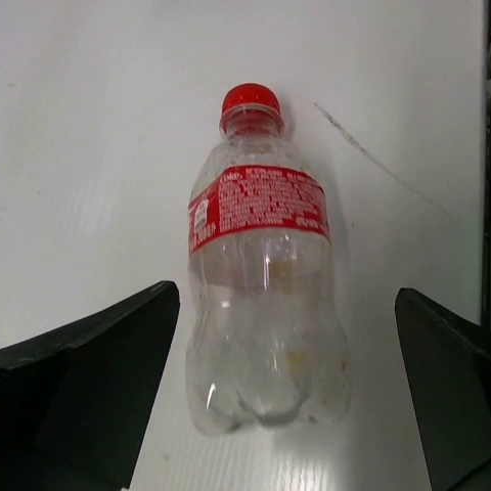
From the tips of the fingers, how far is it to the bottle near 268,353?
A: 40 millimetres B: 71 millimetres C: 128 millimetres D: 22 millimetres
D
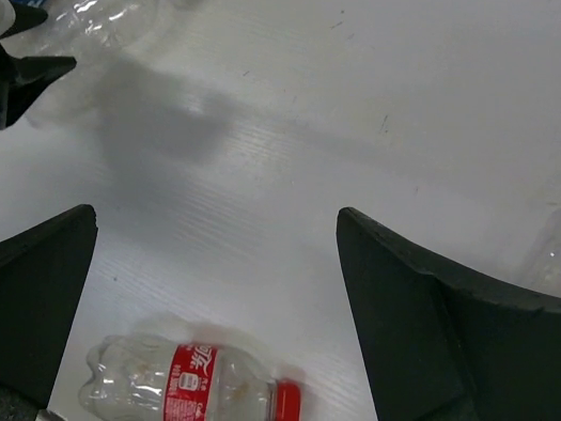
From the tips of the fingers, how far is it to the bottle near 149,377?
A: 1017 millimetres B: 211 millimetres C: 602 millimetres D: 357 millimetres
B
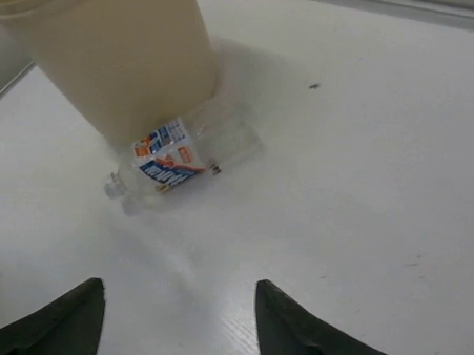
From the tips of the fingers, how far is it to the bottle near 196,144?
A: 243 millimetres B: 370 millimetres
B
